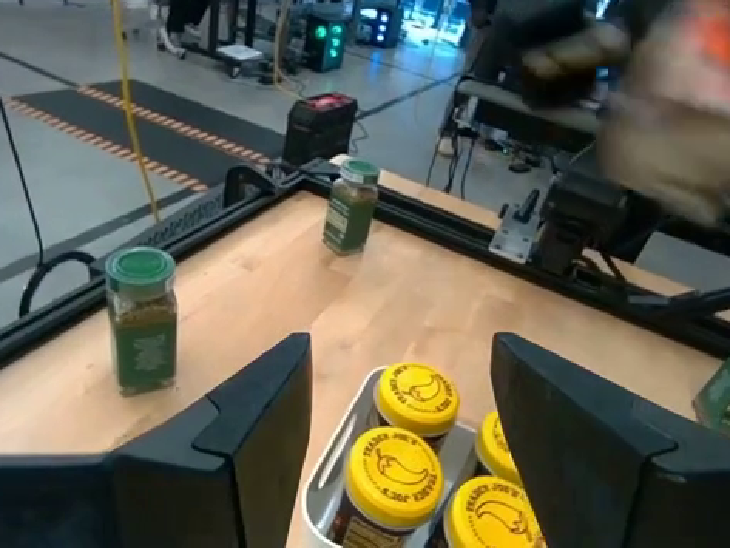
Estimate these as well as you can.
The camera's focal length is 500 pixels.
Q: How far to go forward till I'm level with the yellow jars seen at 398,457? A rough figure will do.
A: ~10cm.
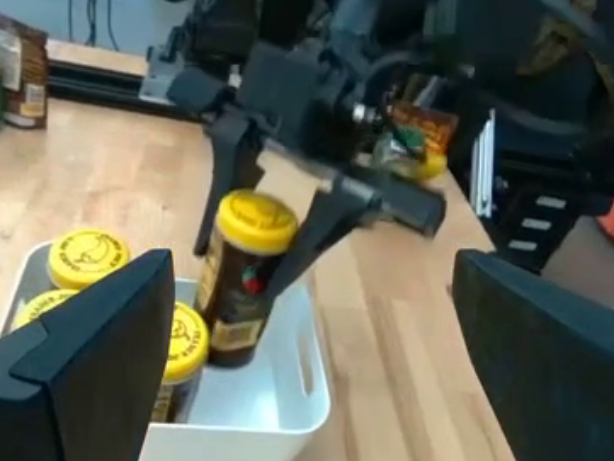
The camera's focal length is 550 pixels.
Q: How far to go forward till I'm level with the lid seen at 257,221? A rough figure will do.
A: ~19cm.
